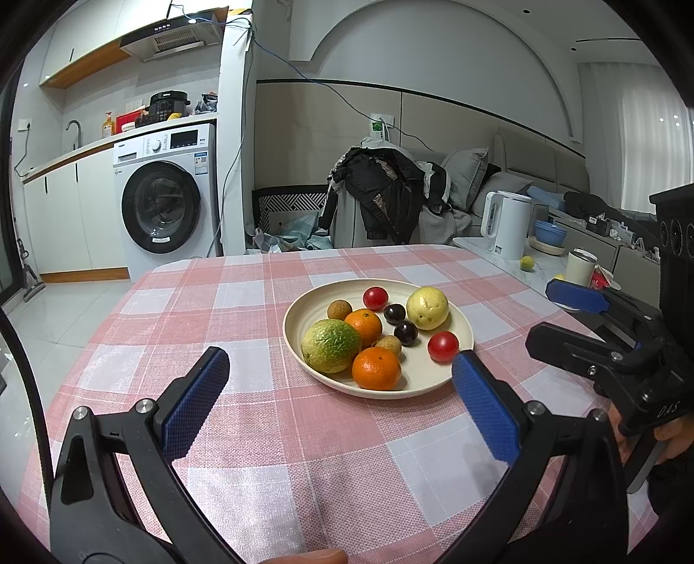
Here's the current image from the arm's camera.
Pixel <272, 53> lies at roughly 126 centimetres from the camera.
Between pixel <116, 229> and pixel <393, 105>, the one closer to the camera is pixel <116, 229>.
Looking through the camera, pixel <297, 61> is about 137 centimetres away.
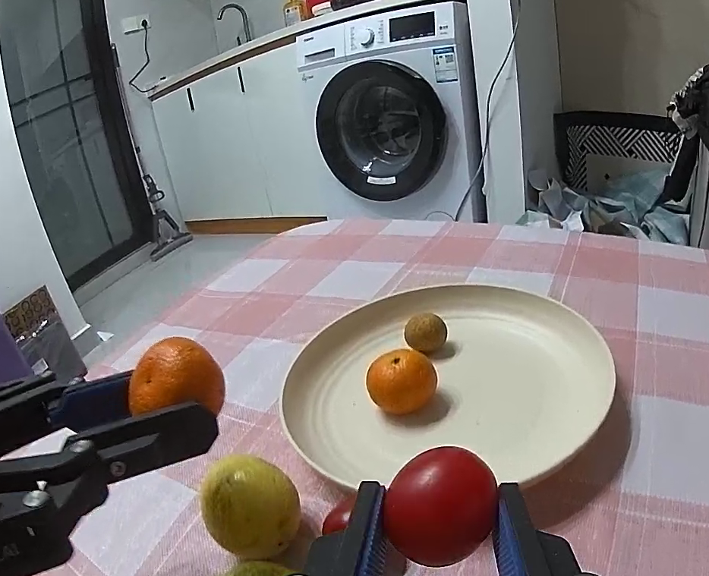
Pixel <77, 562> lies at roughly 21 centimetres from the camera.
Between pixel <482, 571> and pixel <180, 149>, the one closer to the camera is pixel <482, 571>.
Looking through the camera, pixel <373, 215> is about 159 centimetres away.
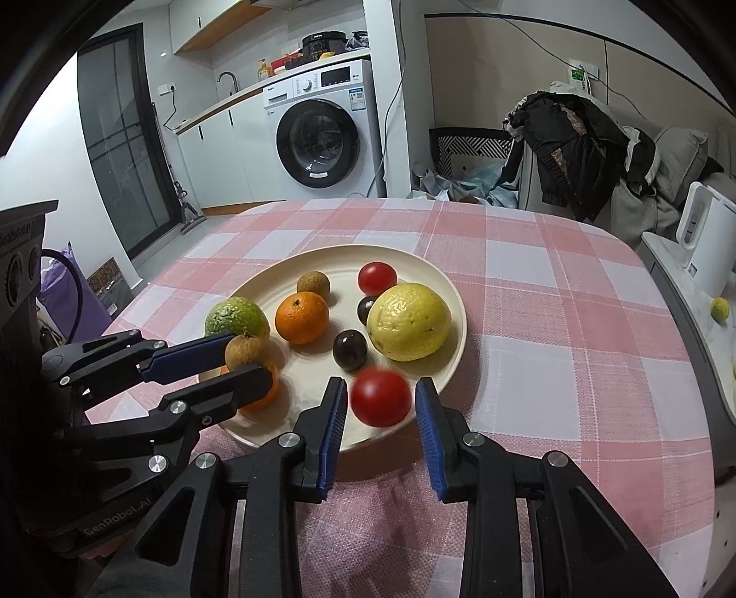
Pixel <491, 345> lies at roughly 19 centimetres from the camera.
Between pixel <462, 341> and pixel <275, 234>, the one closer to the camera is pixel <462, 341>.
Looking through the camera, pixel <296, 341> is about 19 centimetres away.
